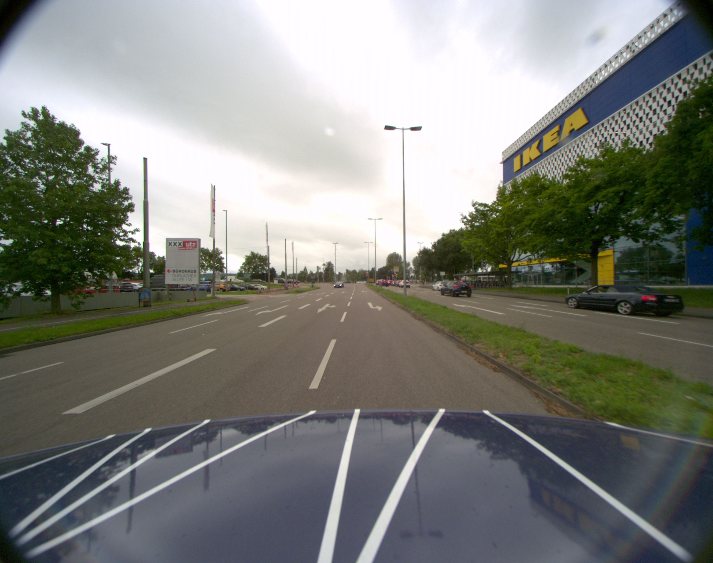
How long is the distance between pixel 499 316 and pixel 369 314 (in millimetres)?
5765

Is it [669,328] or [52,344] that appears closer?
[52,344]

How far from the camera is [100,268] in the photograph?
44.9 feet

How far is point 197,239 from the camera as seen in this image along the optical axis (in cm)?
2271

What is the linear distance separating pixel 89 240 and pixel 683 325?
84.0ft

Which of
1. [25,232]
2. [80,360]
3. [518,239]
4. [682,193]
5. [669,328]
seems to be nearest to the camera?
[80,360]

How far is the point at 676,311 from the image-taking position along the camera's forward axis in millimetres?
9408

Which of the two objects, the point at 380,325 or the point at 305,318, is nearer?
the point at 380,325

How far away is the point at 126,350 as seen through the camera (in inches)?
276

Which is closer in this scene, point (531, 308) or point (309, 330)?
point (309, 330)

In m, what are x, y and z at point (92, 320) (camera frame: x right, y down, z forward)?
(-12.30, 1.69, 11.59)

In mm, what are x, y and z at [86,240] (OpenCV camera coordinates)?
(-14736, -2370, 13586)

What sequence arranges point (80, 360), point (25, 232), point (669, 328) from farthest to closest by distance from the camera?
point (25, 232), point (669, 328), point (80, 360)

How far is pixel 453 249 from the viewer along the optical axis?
5226 cm

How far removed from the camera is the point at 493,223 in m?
33.9

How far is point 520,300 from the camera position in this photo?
21504mm

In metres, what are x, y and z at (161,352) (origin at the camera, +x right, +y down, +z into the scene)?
(-5.23, 1.81, 6.64)

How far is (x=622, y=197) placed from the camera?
18.4m

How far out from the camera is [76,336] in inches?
331

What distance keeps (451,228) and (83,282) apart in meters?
76.9

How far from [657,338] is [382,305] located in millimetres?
11342

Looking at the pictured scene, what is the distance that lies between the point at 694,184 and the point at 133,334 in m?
27.0

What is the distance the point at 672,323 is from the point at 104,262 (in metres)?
25.4
